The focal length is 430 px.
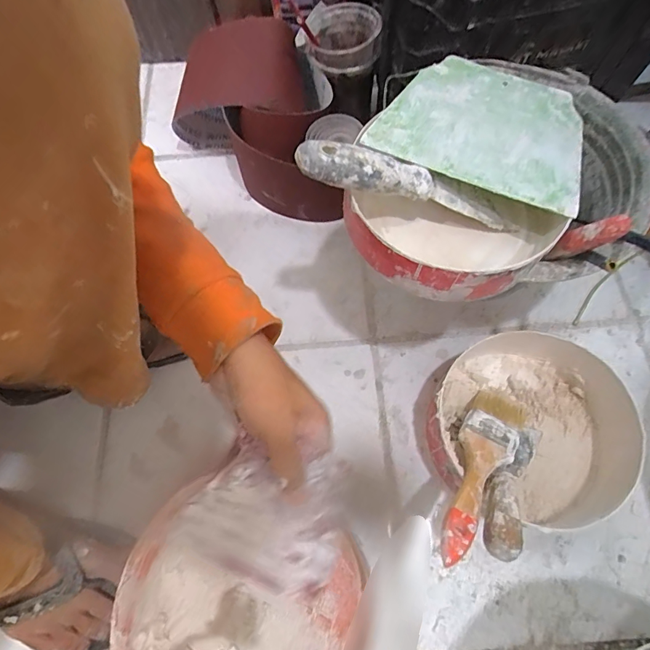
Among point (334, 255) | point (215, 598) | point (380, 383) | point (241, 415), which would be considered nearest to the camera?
point (241, 415)

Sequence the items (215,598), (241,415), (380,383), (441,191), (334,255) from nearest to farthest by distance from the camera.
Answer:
(241,415)
(441,191)
(215,598)
(380,383)
(334,255)

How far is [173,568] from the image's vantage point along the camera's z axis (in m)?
0.407

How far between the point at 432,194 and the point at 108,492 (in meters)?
0.429

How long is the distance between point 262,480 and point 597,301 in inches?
17.43

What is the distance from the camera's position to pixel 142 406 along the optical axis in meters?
0.477

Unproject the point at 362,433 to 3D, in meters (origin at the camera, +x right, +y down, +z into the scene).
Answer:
(0.041, 0.116, 0.458)

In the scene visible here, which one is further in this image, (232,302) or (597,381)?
(597,381)

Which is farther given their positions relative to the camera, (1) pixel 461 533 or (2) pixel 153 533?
(2) pixel 153 533

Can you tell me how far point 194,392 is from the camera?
1.549ft

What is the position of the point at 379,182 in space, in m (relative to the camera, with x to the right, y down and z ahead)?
(0.040, -0.104, 0.313)

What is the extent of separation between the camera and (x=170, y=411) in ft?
1.548

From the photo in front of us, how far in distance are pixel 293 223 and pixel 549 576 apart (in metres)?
0.469

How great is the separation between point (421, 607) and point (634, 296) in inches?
16.81

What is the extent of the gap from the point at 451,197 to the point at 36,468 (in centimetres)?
49.4

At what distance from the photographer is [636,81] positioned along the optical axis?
602mm

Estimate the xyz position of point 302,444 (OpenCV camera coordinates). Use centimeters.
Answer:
(-1.7, 8.8, 31.5)

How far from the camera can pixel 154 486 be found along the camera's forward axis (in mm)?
443

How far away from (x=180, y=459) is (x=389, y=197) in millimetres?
336

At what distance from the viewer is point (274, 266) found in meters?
0.553

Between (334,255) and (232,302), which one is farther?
(334,255)

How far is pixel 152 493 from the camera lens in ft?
1.446

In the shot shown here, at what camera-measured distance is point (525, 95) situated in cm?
37.6
